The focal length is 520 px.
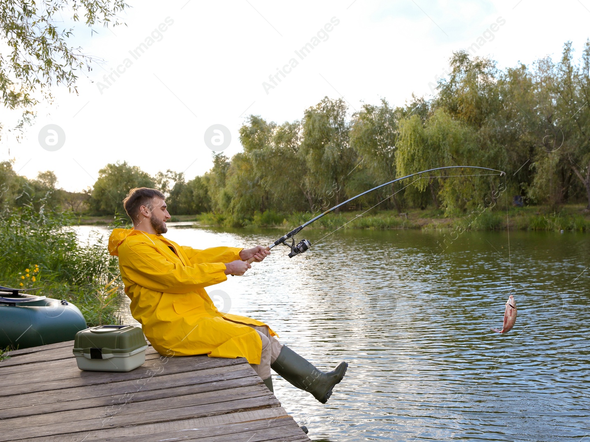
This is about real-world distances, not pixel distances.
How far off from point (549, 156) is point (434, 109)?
274 inches

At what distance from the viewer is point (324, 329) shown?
7.46 m

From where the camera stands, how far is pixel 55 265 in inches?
352

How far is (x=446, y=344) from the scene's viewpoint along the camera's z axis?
6513 mm

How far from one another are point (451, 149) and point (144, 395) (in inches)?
876

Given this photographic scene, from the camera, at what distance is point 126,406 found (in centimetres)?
268

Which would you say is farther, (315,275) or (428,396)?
(315,275)

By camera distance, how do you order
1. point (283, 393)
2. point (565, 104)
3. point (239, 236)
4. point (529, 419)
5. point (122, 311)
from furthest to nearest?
point (239, 236) > point (565, 104) > point (122, 311) > point (283, 393) > point (529, 419)

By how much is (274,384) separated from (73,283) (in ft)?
15.8

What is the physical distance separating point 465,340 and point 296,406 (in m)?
2.90

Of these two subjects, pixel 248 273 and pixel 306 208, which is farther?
pixel 306 208

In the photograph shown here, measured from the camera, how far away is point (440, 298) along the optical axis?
9.34 m

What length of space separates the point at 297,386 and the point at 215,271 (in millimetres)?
911

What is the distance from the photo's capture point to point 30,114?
768cm

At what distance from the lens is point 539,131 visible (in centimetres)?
2235

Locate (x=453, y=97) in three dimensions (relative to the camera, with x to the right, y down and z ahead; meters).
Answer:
(8.22, -6.39, 26.73)

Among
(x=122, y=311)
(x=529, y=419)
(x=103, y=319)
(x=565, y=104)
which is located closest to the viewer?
(x=529, y=419)

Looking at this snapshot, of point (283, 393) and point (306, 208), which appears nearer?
point (283, 393)

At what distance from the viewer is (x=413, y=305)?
8898mm

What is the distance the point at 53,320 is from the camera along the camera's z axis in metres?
4.49

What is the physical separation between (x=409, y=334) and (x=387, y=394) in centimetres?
223

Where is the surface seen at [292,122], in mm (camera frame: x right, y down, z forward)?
(-128, -6269, 32972)

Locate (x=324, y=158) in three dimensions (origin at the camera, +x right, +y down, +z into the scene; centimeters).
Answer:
(170, -357, 2929)
